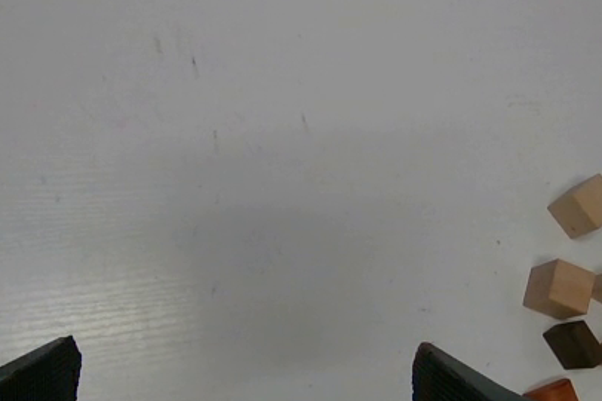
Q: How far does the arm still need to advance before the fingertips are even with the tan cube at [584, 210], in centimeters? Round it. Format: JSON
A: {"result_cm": 21}
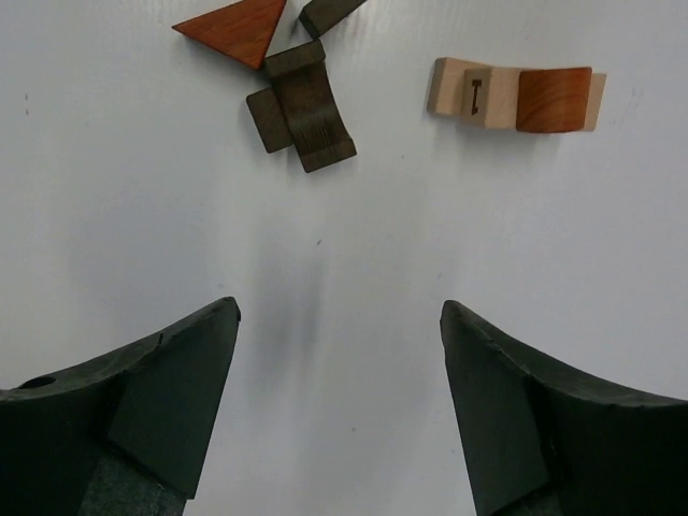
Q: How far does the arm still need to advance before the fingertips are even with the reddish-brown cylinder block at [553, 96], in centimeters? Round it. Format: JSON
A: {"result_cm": 11}
